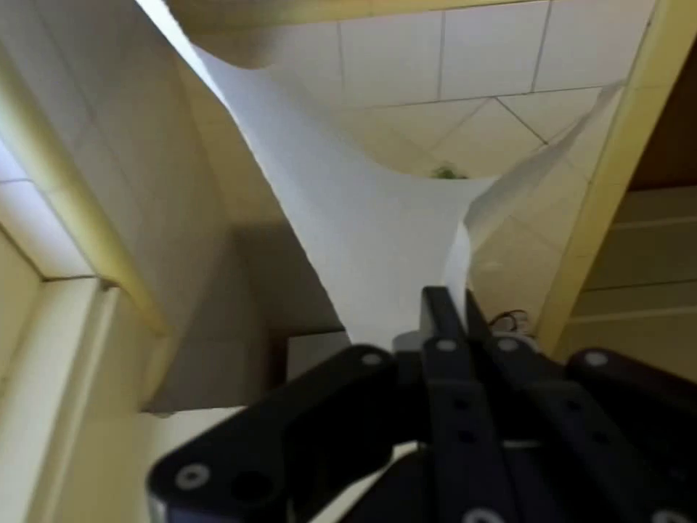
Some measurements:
[request] How far is the spot at pixel (672, 193) from me, looking through this camera (inches)? Tell me briefly.
[reply] About 65.8 inches.
[request] In terms of distance to the camera, which is greater: the spot at pixel (29, 33) or the spot at pixel (648, 375)? Tell me briefly.
[reply] The spot at pixel (29, 33) is the more distant one.
[request] is the camera less than 23 inches away from the spot at pixel (68, 70)
True or false?
[reply] True
[request] Report the depth value at the spot at pixel (335, 61). Measure in inches. Tell me briefly.
[reply] Approximately 22.7 inches.
[request] Estimate the distance between the camera and the spot at pixel (367, 358). Measure in inches. Tell me briefly.
[reply] It's about 4.7 inches away.
[request] Let me know the depth of the spot at pixel (205, 232). Measure in inches. Tell me briefly.
[reply] The spot at pixel (205, 232) sits about 25.5 inches away.
[request] Could you tell me how far apart the spot at pixel (29, 33) and the spot at pixel (205, 232) really are (inches)? Tell me briefly.
[reply] Best guess: 13.7 inches.
